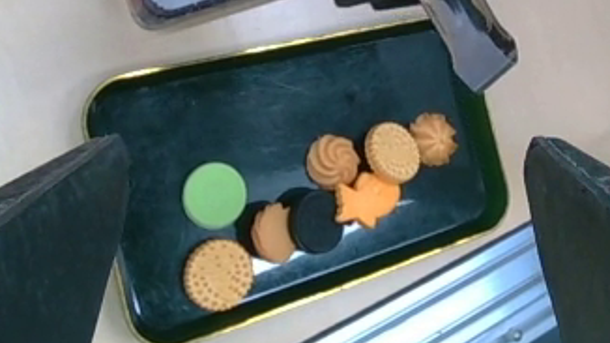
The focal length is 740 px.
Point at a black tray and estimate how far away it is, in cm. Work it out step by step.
Position in the image: (247, 111)
Edge pixels: (272, 50), (326, 291)
Span in the image = sqrt((326 - 272)**2 + (291 - 50)**2) = 247 px
True span ~ 18.1 cm
Depth = focal length * true span / span in the image = 740 * 18.1 / 247 = 54.2 cm
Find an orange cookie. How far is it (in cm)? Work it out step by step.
Position in the image: (219, 276)
Edge pixels: (217, 240), (217, 310)
Span in the image = 310 - 240 = 70 px
True span ~ 4.6 cm
Depth = focal length * true span / span in the image = 740 * 4.6 / 70 = 48.6 cm
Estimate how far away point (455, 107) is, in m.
0.616
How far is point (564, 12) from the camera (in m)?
0.691
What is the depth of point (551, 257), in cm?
13.5
